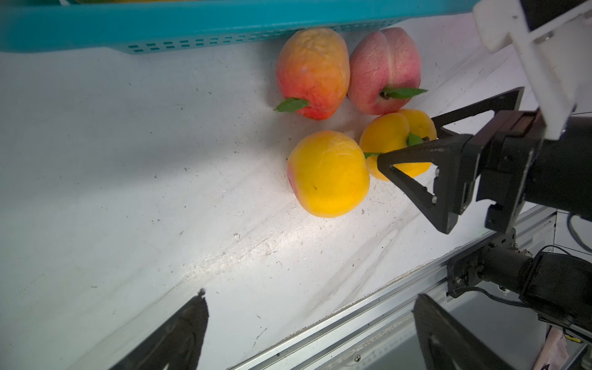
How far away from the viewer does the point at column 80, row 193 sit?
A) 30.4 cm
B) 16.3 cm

B)

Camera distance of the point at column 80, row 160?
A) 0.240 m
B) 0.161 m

B)

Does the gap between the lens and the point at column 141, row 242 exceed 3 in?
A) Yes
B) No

A)

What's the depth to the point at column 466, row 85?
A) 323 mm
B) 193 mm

A)

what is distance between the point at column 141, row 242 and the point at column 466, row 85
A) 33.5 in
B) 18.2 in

B)

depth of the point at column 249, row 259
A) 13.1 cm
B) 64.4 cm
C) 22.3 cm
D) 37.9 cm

C)

